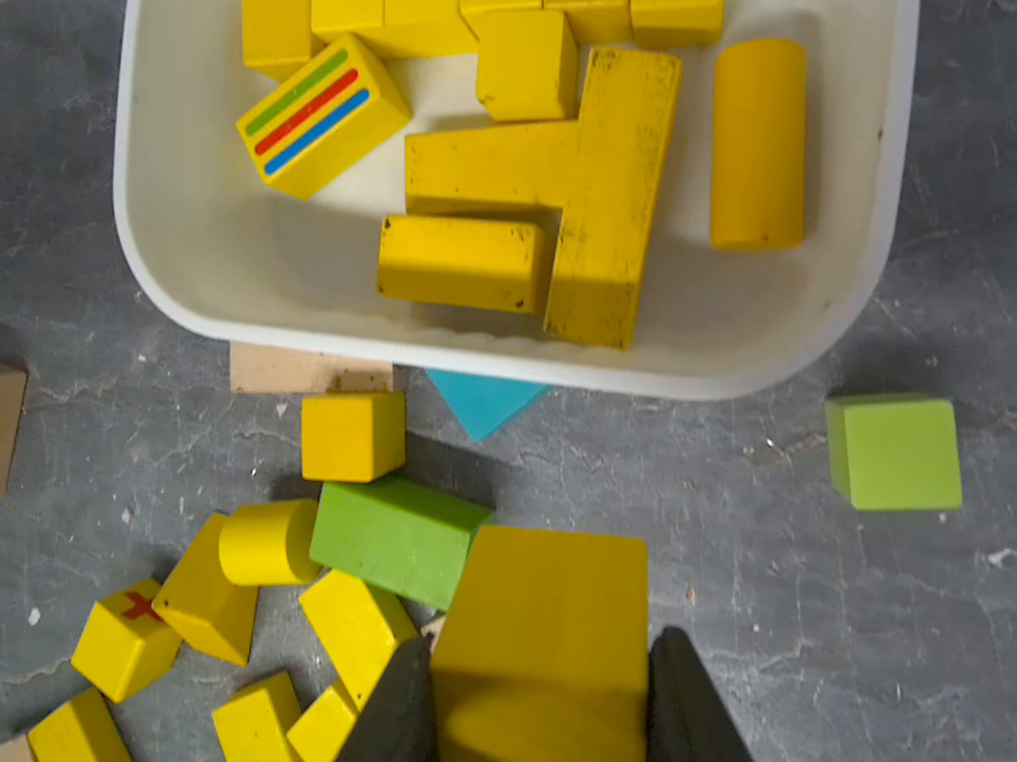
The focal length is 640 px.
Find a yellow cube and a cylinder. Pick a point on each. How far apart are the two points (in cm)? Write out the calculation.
Yellow cube: at (127, 638), depth ≈ 25.9 cm
Cylinder: at (757, 142), depth ≈ 20.7 cm
Difference across the image ≈ 29.3 cm
Depth difference = 25.9 − 20.7 = 5.2 cm
Total distance = √(difference across the image² + depth difference²) = √(29.3² + 5.2²) = 29.8 cm
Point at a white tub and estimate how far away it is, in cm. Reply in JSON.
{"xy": [856, 70], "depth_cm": 18.7}
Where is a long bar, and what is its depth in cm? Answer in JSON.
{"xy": [610, 200], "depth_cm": 21.6}
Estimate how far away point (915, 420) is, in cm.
19.1
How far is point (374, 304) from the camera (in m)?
0.258
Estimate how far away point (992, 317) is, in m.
0.214
